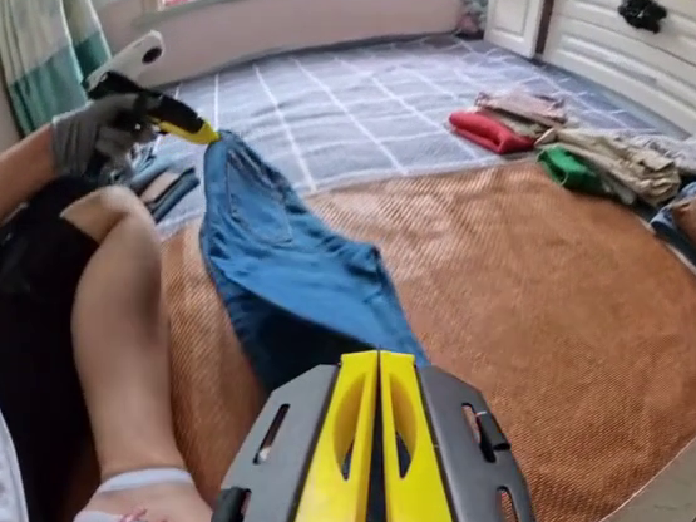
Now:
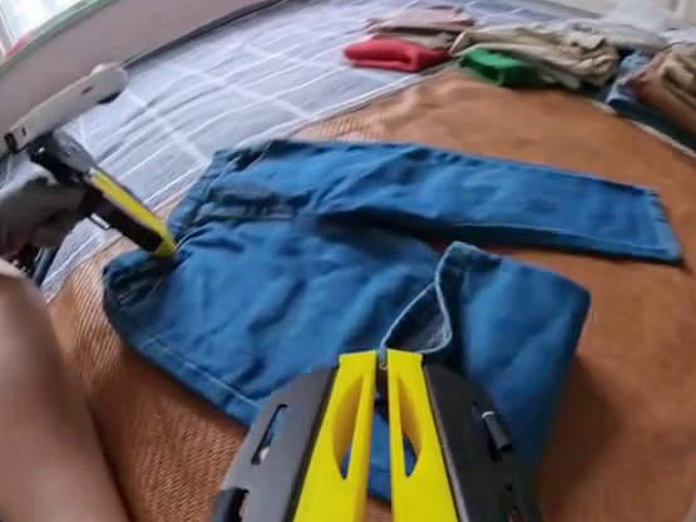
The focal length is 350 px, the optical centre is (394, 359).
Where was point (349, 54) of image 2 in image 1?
[453, 120]
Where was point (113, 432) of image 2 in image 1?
[186, 349]
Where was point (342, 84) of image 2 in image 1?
[438, 148]
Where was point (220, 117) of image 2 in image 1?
[333, 144]
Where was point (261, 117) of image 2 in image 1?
[364, 156]
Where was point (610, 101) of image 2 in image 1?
[653, 222]
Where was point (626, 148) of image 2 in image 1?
[647, 267]
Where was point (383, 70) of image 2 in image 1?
[475, 145]
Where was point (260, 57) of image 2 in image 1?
[383, 94]
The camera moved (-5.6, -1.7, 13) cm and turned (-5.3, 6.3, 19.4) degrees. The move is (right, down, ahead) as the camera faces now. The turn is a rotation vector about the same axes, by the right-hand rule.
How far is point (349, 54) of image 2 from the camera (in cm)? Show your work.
In image 1: (453, 120)
Lens distortion: too large to triangulate
Depth ≈ 62.2 cm
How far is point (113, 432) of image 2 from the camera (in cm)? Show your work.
In image 1: (186, 349)
Lens distortion: too large to triangulate
Depth ≈ 26.0 cm
